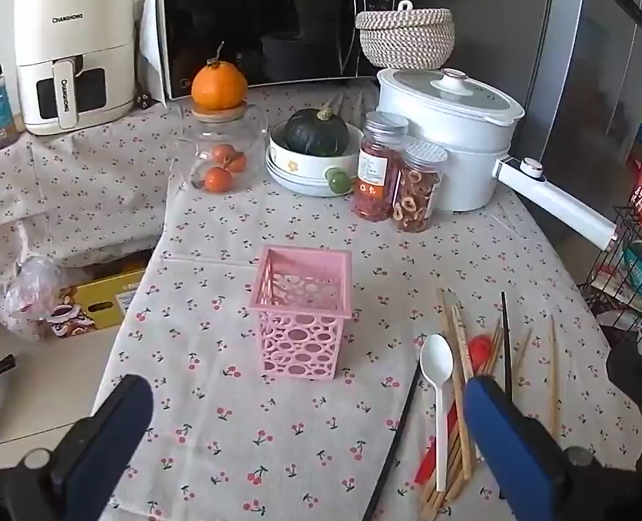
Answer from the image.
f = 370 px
Question: Pixel (x=329, y=210) and pixel (x=186, y=321): which of them is farther from the lens?
Answer: pixel (x=329, y=210)

Question: Give me the range from the camera to pixel (x=475, y=67).
Answer: around 70.1 centimetres

Question: Find the distance between pixel (x=213, y=326) and the camera.
Answer: around 37.3 centimetres

Question: Say the depth of pixel (x=375, y=477).
Answer: around 26.6 centimetres

Question: How far away does pixel (x=601, y=243) sit from the point where this was shot?
Answer: around 40.7 centimetres

